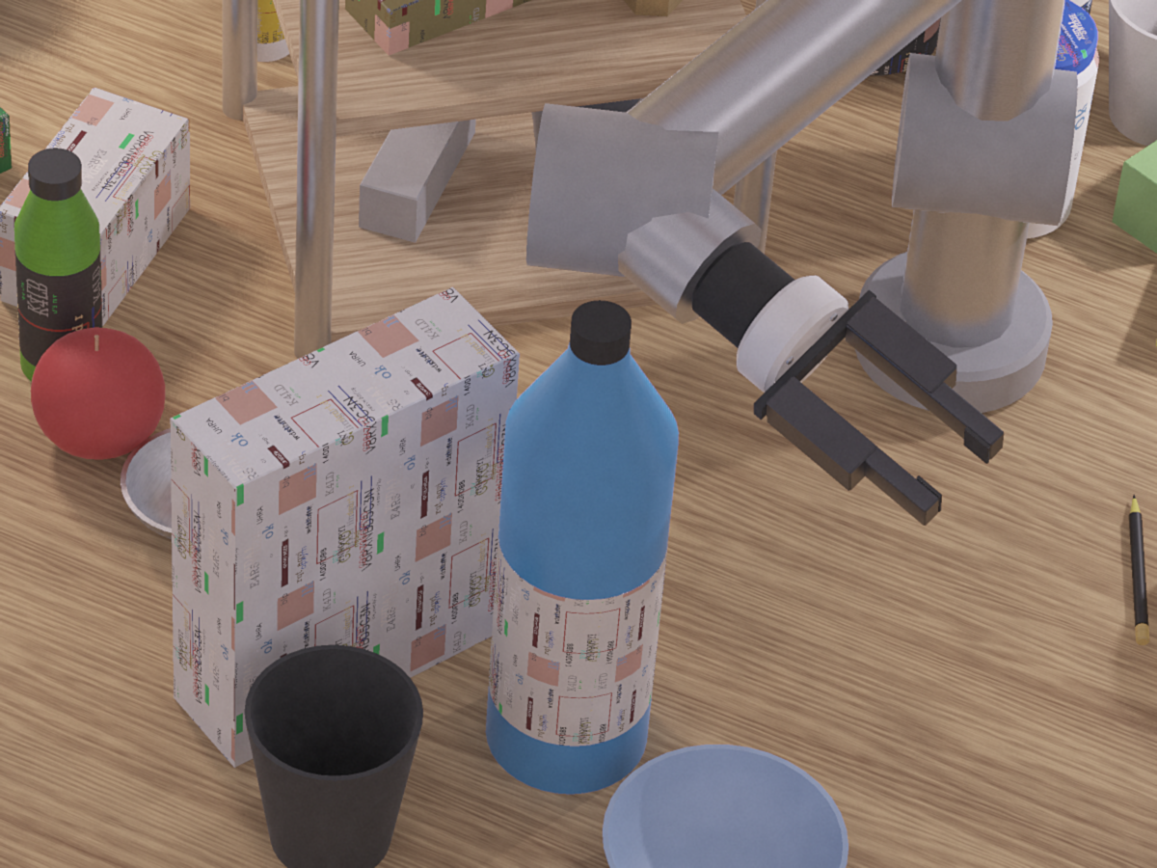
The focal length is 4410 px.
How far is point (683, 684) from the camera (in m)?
2.424
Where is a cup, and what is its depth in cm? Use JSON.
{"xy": [333, 736], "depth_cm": 233.1}
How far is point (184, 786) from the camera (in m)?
2.353
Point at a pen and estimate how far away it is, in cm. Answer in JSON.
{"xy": [1139, 575], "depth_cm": 249.1}
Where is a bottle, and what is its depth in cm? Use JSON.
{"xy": [55, 257], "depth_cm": 247.9}
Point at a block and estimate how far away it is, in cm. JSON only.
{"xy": [411, 176], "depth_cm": 262.8}
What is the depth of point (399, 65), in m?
2.499
